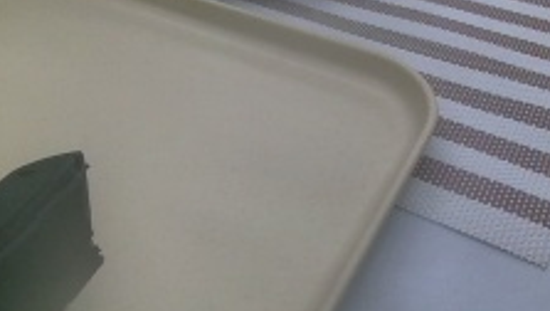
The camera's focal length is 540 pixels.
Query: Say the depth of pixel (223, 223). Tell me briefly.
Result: Pixel (223, 223) lies at roughly 168 mm from the camera.
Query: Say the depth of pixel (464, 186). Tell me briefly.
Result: Pixel (464, 186) lies at roughly 179 mm from the camera.
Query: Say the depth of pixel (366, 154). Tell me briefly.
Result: Pixel (366, 154) lies at roughly 187 mm from the camera.
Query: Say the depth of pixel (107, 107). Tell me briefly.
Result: Pixel (107, 107) lies at roughly 206 mm from the camera.
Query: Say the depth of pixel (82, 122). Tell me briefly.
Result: Pixel (82, 122) lies at roughly 201 mm from the camera.
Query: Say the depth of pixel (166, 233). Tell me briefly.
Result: Pixel (166, 233) lies at roughly 166 mm from the camera.
